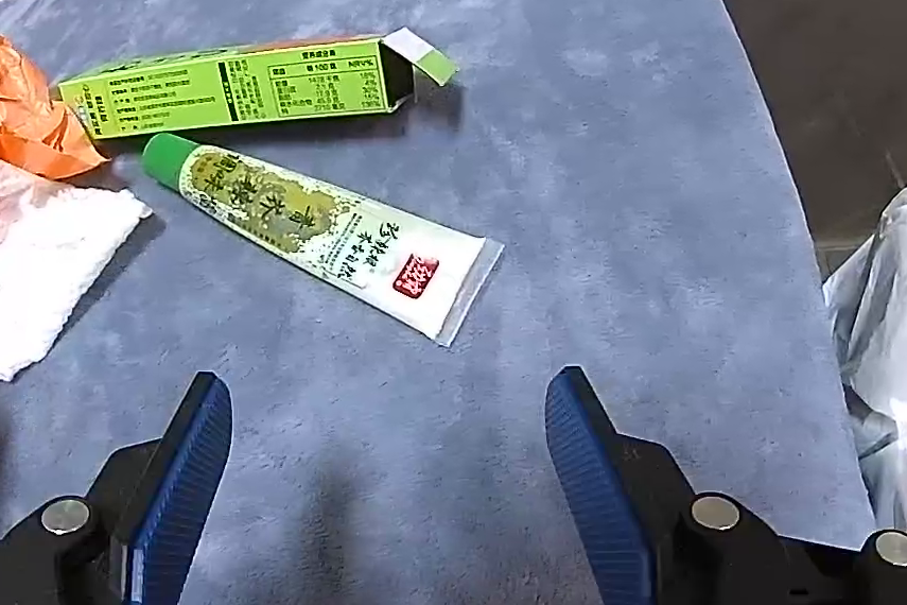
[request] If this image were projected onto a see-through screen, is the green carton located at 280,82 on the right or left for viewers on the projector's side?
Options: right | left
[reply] left
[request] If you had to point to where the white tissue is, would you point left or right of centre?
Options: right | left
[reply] left
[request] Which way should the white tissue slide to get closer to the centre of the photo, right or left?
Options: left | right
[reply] right
